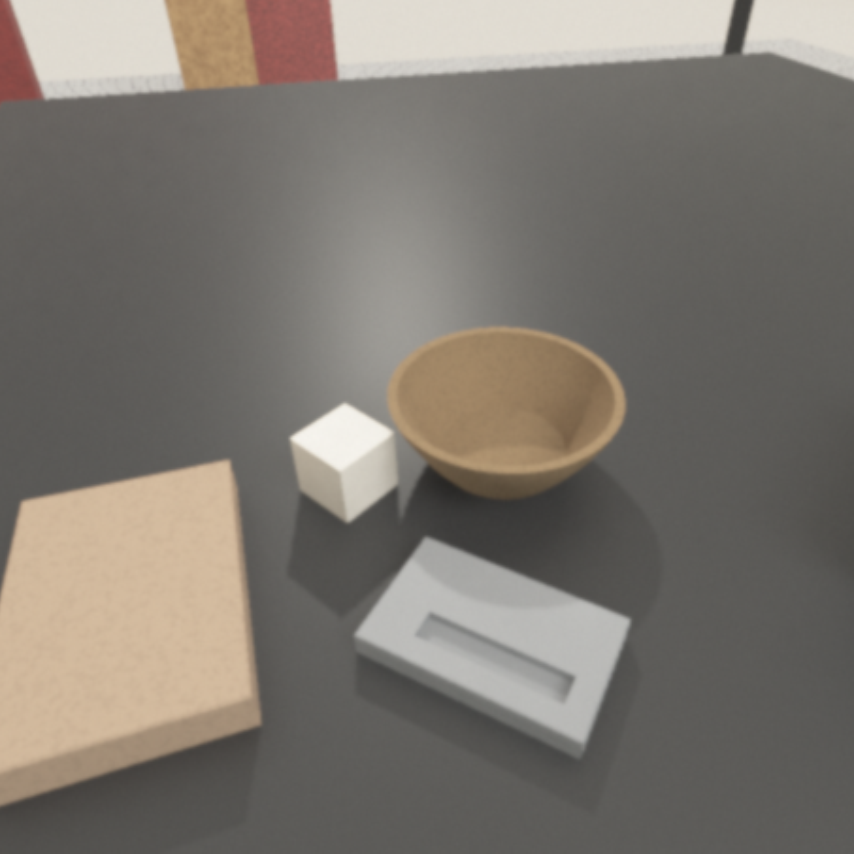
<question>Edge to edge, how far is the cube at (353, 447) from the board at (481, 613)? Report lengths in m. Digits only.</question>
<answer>0.035</answer>
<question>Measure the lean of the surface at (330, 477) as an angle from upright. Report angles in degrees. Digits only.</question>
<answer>1</answer>
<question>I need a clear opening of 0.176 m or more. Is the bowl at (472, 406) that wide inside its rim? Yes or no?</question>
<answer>no</answer>
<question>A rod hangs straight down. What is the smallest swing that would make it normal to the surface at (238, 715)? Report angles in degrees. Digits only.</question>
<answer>90</answer>
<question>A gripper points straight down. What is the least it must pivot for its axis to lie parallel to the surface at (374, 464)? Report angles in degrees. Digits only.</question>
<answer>0</answer>
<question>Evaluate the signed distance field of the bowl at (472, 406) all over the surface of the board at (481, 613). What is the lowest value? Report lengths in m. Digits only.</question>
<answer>0.025</answer>
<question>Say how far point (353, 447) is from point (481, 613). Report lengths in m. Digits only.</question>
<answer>0.083</answer>
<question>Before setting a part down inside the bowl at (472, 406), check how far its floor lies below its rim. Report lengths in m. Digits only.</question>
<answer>0.032</answer>
